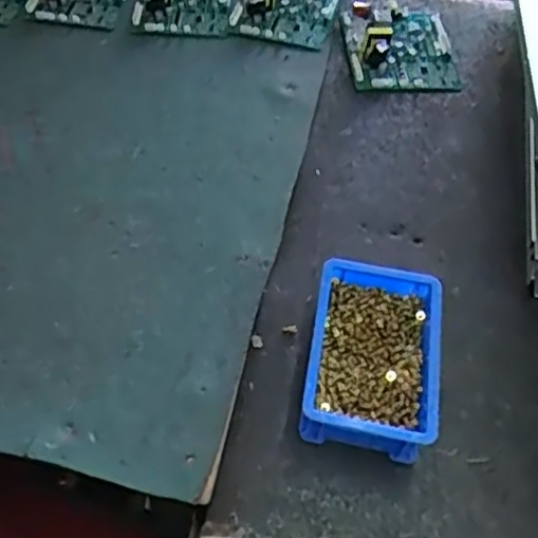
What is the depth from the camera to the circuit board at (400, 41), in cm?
84.4
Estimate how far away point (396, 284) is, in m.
0.536
